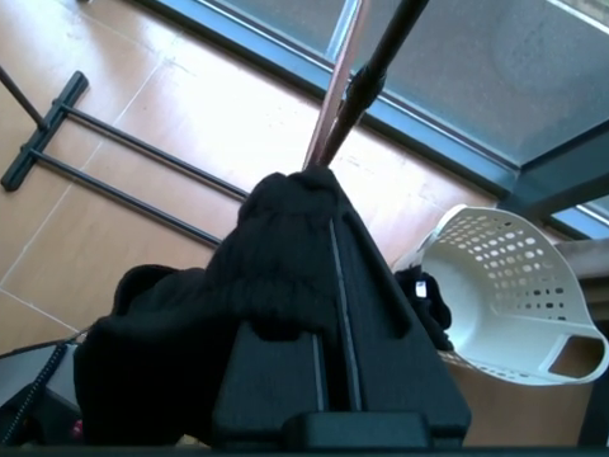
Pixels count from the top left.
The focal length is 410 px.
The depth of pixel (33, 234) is 42.7 inches.
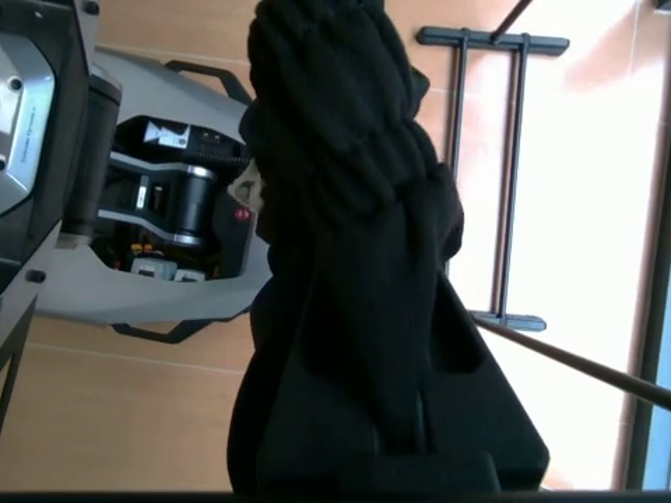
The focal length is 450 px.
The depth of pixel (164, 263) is 41.2 inches.
